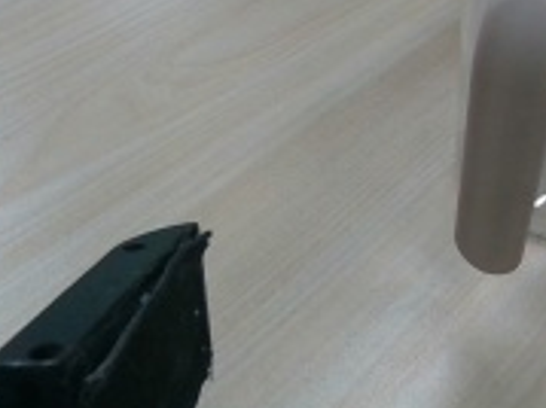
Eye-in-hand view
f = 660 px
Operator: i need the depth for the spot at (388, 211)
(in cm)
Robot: 20.3
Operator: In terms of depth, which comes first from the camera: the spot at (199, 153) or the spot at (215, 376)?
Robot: spot at (215, 376)
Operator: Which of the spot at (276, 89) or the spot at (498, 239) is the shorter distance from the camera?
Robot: spot at (498, 239)
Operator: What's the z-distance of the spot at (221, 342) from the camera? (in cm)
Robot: 18.1
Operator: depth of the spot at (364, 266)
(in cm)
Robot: 19.0
